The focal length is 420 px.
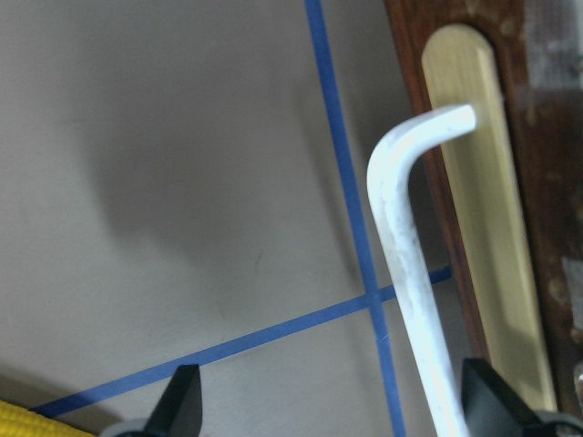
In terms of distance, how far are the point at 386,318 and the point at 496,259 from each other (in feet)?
0.47

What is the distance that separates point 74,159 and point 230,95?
0.302ft

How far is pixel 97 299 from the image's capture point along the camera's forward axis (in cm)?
24.2

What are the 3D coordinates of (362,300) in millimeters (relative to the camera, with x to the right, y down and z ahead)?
(47, 55, 290)

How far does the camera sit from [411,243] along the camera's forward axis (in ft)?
0.47

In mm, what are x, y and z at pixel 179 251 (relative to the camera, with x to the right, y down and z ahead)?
(-67, 19, 250)

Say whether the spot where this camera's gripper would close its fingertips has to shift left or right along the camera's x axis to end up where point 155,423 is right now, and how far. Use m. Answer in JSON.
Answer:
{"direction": "left", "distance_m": 0.049}

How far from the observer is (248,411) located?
28.1 centimetres

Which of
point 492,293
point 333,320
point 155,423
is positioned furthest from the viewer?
point 333,320

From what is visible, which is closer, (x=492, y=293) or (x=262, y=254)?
(x=492, y=293)

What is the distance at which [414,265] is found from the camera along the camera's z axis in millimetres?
146

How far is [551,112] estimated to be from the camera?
12.8 cm

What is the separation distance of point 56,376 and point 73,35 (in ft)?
0.62

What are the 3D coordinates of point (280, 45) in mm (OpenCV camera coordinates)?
(-8, -101, 245)

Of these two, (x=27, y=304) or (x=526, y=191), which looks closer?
(x=526, y=191)

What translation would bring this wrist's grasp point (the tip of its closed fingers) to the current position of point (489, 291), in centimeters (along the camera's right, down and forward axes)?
(7.0, -2.7, 1.7)

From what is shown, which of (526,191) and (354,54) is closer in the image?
(526,191)

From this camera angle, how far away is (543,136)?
0.13 m

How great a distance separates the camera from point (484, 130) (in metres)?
0.14

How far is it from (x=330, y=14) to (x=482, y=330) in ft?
0.63

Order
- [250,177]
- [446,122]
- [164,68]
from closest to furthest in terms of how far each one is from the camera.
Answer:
[446,122]
[164,68]
[250,177]

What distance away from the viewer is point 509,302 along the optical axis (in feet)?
0.55

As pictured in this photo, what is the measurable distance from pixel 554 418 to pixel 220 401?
0.688 feet

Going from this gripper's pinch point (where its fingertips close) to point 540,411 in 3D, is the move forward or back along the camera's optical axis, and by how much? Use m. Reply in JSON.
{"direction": "back", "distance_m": 0.039}

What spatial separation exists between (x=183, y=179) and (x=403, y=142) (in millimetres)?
144

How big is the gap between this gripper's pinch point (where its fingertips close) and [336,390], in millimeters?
152

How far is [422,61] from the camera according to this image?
162mm
